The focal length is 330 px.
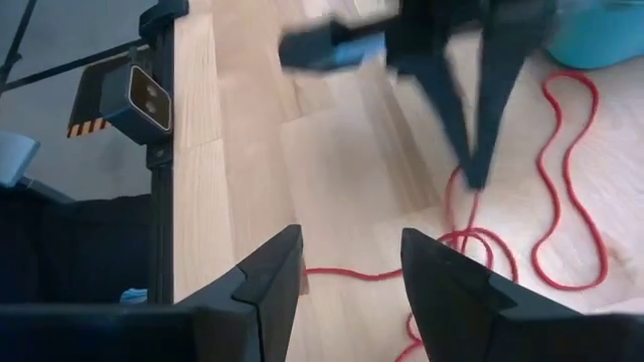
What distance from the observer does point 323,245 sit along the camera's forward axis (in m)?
0.21

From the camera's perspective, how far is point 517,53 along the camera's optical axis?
0.470 ft

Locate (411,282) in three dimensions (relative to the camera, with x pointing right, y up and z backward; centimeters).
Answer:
(2.6, -2.9, -9.5)

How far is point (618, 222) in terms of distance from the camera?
181 millimetres

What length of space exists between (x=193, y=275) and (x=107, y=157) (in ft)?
4.71

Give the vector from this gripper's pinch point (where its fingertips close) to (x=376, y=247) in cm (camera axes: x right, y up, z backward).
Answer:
(2.3, -2.1, -9.4)

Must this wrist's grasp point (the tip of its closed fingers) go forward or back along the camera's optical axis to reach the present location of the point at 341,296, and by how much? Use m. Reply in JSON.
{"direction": "forward", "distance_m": 0.086}

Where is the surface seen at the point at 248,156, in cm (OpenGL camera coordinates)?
(-5.8, 2.2, -25.3)

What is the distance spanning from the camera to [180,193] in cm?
25.2

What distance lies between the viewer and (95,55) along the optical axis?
176.5 cm

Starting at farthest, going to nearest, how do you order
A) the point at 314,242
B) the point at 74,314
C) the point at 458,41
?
the point at 458,41 → the point at 314,242 → the point at 74,314

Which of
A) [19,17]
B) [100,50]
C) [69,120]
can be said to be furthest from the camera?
[19,17]

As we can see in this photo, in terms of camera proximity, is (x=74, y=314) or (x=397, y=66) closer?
(x=74, y=314)

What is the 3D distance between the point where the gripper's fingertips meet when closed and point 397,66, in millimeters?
98

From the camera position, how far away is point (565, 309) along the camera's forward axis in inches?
2.36

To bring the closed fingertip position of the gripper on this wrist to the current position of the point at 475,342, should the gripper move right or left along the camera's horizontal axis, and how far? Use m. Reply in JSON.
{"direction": "right", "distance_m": 0.020}

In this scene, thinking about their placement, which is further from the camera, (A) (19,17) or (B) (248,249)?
(A) (19,17)

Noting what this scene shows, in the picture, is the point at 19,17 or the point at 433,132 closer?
the point at 433,132

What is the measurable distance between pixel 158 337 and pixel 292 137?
8.80 inches

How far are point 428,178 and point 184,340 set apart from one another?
200mm

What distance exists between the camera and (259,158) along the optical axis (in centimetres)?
25.0

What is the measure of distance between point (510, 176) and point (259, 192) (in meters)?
0.17

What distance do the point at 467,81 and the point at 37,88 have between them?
2.26m

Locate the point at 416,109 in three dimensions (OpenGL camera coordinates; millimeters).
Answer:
(69, 55, -240)

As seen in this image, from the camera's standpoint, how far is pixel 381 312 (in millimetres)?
186

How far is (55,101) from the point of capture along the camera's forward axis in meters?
1.66

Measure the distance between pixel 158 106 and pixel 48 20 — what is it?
8.502 feet
